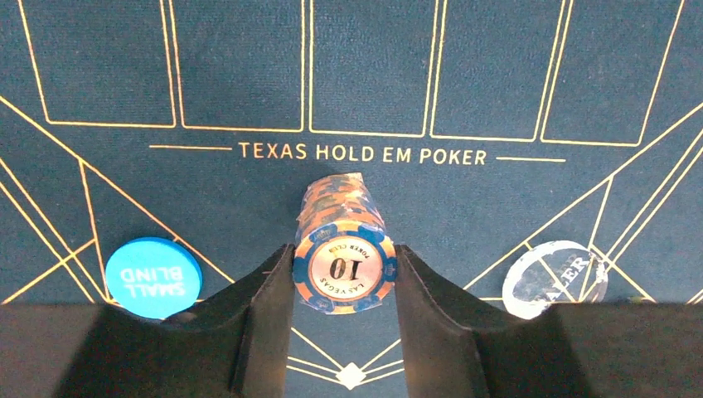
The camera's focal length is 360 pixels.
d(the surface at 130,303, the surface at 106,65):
5.0 inches
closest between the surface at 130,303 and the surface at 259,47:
The surface at 259,47
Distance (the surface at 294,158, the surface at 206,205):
2.1 inches
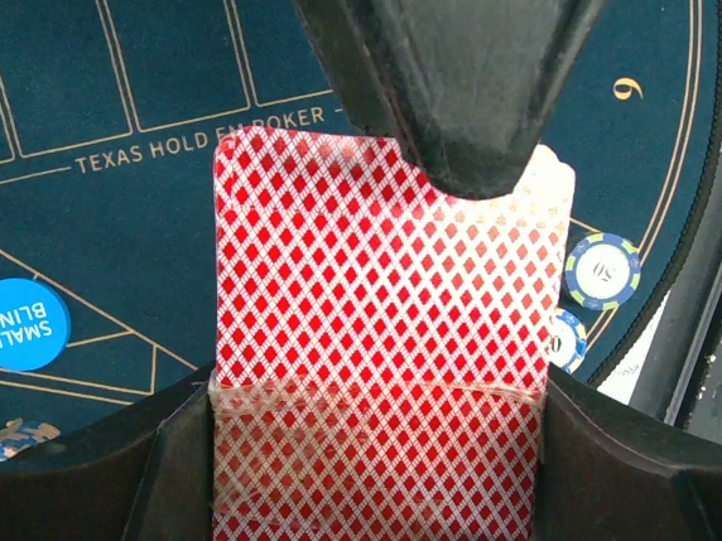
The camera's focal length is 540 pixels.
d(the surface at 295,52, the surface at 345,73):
7.4 inches
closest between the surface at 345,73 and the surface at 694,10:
The surface at 345,73
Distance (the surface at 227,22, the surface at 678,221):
10.4 inches
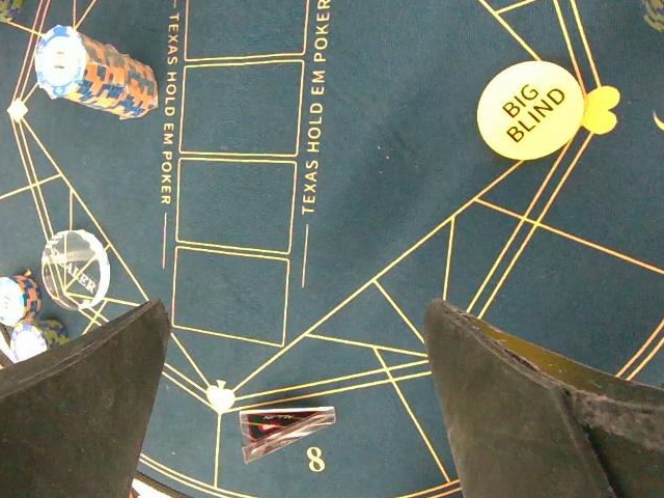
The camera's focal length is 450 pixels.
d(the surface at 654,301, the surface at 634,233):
1.4 inches
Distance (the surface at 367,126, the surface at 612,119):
5.0 inches
